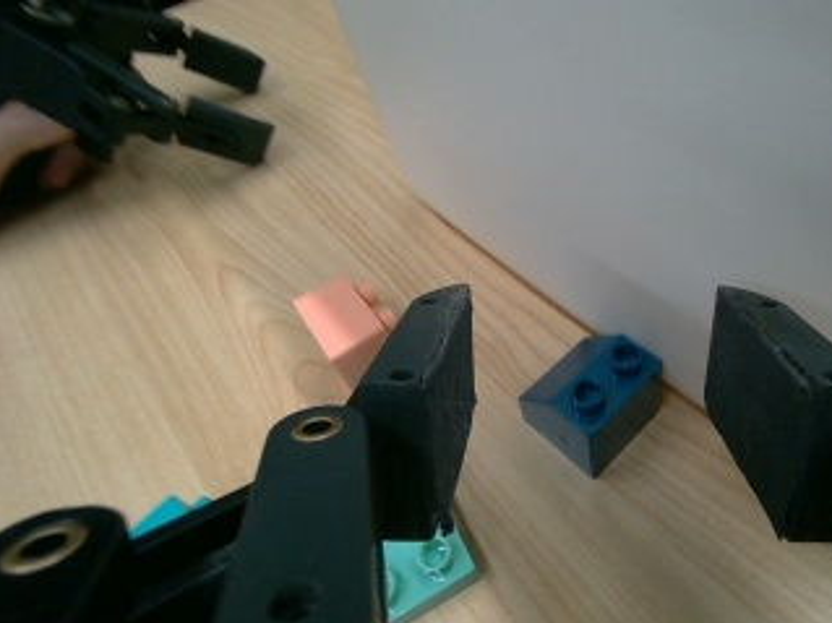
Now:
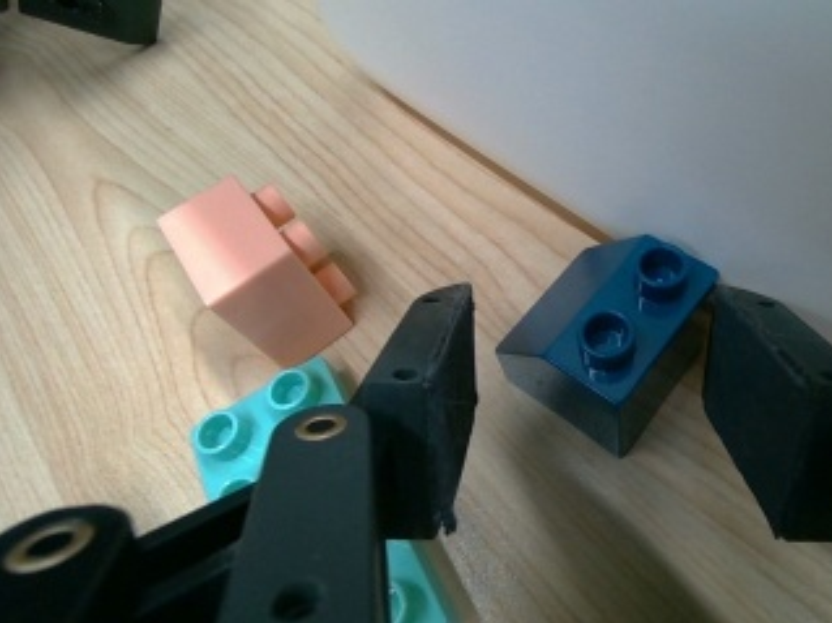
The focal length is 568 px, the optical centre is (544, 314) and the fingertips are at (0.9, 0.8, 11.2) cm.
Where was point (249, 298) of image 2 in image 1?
[354, 356]
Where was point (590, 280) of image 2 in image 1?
[582, 359]
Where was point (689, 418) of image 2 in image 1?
[650, 459]
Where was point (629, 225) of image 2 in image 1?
[604, 323]
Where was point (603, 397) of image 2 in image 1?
[583, 432]
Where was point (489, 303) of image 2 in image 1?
[506, 369]
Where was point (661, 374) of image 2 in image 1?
[625, 421]
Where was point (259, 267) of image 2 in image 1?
[362, 336]
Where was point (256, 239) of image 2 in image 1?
[359, 318]
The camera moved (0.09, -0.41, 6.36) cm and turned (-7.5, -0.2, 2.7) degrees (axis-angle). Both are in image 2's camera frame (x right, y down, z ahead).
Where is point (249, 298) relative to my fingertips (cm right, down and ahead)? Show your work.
Match in image 1: (354, 356)
Lens distortion: small
Without the rotation = (354, 356) rotated by (7.5, 0.2, -2.7) degrees = (357, 290)
Disparity in x = 357 - 249 = 108 px
Pixels from centre = 357 - 544 = -187 px
Depth = (focal length * move right - pixels from centre * move ahead) / disparity = (568 * 0.09 - (-187) * 6.36) / 108 = (51.12 - (-1189.32)) / 108 = 1240.44 / 108 = 11.5 cm
Right of the camera = (x - centre x) * depth / focal length = (249 - 544) * 11.5 / 568 = -6.0 cm
Down from the camera = (y - centre y) * depth / focal length = (298 - 314) * 11.5 / 568 = -0.3 cm
From the fingertips = (right, down, depth) - fingertips = (-6.0, -0.3, 11.5) - (0.9, 0.8, 11.2) = (-6.9, -1.1, 0.3) cm
Between the fingers? no
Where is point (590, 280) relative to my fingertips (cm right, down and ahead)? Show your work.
Match in image 1: (582, 359)
Lens distortion: small, but there's too little parallax to triangulate reliably
Depth ≈ 9.8 cm
Right of the camera = (x - centre x) * depth / focal length = (590 - 544) * 9.8 / 568 = 0.8 cm
Down from the camera = (y - centre y) * depth / focal length = (280 - 314) * 9.8 / 568 = -0.6 cm
From the fingertips = (right, down, depth) - fingertips = (0.8, -0.6, 9.8) - (0.9, 0.8, 11.2) = (-0.1, -1.4, -1.4) cm
Between the fingers? maybe
